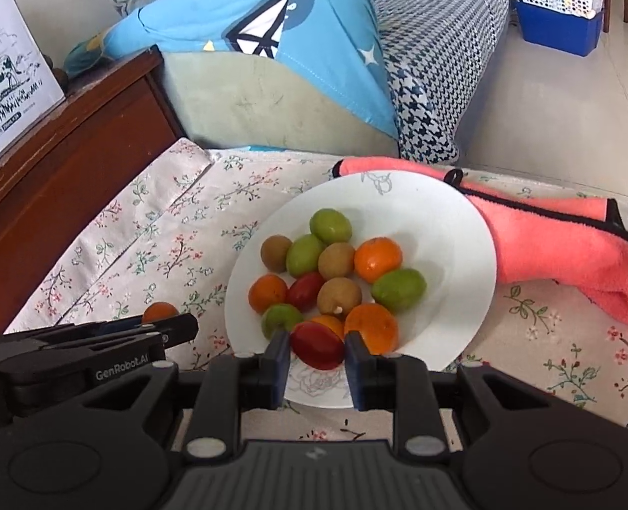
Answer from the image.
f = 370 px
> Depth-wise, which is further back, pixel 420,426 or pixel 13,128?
pixel 13,128
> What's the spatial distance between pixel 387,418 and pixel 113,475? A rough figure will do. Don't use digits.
one hundred ninety-one millimetres
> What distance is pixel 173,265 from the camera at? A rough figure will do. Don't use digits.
three hundred sixty-two millimetres
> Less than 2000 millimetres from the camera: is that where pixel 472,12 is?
yes
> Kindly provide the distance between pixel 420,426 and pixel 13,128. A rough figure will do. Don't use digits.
five hundred twenty-one millimetres
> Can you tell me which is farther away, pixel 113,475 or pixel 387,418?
pixel 387,418
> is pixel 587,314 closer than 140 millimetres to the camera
no
